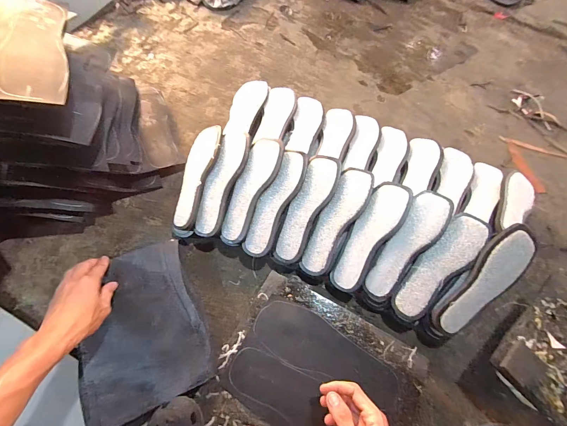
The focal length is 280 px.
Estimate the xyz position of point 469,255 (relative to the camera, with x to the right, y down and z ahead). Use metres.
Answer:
(0.352, 0.080, 0.523)

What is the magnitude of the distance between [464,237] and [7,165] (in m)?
0.904

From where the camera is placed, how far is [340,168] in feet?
1.905

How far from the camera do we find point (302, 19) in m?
0.940

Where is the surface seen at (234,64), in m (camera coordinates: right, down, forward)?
(-0.151, -0.452, 0.845)

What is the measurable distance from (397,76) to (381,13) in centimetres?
29.8

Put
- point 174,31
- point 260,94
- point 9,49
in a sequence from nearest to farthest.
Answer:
point 9,49
point 260,94
point 174,31

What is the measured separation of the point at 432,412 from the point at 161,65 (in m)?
1.084

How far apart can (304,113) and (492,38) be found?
746 mm

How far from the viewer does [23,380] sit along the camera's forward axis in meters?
0.327

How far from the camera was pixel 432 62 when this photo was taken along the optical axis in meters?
0.868

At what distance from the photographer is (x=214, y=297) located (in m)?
0.586

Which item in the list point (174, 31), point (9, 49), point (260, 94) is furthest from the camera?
point (174, 31)

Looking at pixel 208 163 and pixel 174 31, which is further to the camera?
pixel 174 31

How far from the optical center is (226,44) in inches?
34.64

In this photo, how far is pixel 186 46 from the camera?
2.841ft

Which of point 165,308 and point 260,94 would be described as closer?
point 165,308

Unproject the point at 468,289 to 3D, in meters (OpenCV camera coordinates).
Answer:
(0.345, 0.143, 0.515)

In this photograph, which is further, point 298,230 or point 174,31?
point 174,31

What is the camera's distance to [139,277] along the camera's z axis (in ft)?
1.750

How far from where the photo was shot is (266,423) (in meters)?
0.451

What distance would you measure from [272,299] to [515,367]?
1.377 ft

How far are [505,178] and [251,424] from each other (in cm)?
72.7
